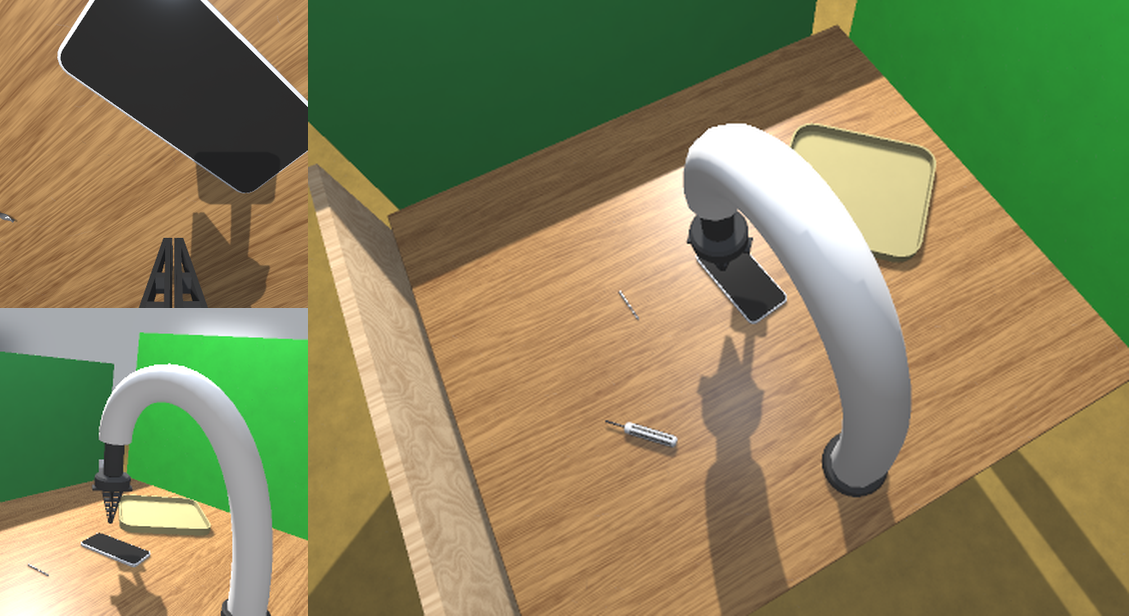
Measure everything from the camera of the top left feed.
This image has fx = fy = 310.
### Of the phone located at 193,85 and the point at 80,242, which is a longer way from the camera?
The point at 80,242.

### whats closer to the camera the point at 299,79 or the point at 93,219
The point at 299,79.

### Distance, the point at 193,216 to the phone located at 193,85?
11.7 centimetres.

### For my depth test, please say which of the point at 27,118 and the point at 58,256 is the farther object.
The point at 58,256.

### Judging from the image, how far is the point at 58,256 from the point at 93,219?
6.0 centimetres.

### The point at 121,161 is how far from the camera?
21.7 centimetres.

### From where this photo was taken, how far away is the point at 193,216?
24.8 centimetres.

